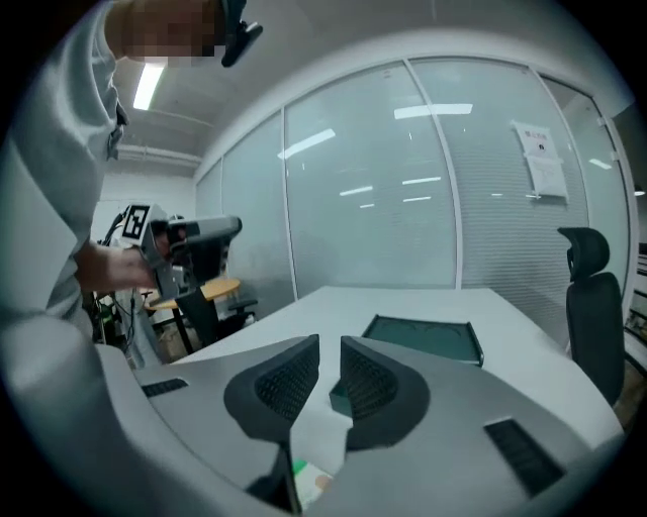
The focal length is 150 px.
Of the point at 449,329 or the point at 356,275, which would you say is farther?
the point at 356,275

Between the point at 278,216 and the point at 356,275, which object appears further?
the point at 278,216

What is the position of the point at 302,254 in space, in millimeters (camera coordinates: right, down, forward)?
(-180, -41, 1162)

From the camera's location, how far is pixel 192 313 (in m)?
0.58

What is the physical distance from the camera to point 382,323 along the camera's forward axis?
0.36m

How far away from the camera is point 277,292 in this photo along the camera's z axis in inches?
53.77

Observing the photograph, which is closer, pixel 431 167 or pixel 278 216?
pixel 431 167

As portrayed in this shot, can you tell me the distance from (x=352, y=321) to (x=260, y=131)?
186.8 cm

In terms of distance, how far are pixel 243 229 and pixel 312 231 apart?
892mm

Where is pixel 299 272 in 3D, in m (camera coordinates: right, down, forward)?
(-0.211, 0.094, 1.199)

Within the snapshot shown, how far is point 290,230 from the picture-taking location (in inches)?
46.73

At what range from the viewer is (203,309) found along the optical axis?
0.77 m

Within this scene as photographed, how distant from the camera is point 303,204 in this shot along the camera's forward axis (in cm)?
109.5

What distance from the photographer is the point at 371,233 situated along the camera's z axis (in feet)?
2.94

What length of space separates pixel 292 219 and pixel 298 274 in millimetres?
437

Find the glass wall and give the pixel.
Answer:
(384, 192)

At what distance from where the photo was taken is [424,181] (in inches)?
27.92

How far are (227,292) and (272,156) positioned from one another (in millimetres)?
1260
